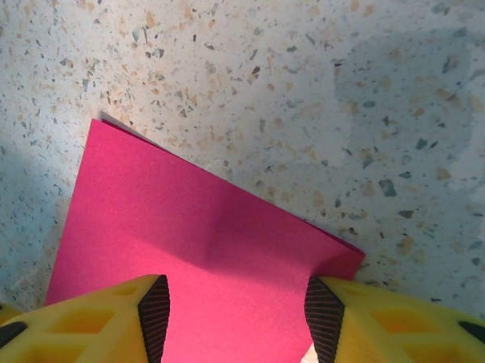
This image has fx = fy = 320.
The approach depth from the fingertips to the pink paper at [238, 259] is about 0.3 in.
Before approaching the pink paper at [238, 259], the arm must first move 0.0 in to the left and 0.2 in up.
